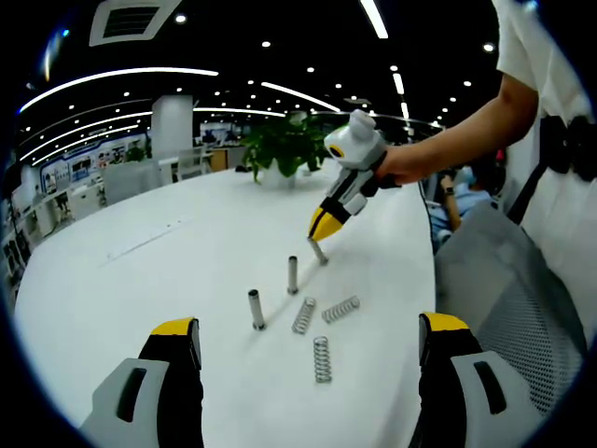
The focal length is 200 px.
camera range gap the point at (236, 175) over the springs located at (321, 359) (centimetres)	85.2
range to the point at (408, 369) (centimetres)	15.5
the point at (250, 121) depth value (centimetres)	549.0
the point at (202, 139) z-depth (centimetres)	496.6
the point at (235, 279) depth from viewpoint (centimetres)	28.9
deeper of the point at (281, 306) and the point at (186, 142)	point at (186, 142)
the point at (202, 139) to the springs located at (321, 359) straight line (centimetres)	637.9
